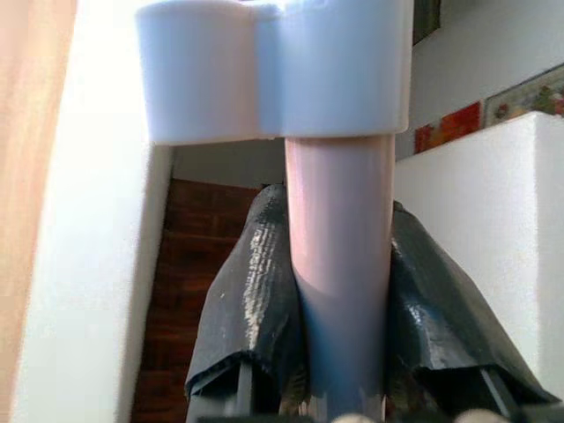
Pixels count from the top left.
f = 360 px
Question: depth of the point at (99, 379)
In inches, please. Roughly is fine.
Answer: About 21 inches.

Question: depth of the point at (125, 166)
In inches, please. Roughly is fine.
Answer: About 23 inches.

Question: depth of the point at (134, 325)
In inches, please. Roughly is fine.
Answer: About 25 inches.

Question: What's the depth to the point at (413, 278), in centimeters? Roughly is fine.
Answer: Roughly 6 centimeters from the viewpoint.

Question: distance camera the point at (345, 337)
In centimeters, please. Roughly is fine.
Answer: Looks like 6 centimeters.

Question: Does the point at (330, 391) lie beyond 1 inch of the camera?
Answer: yes

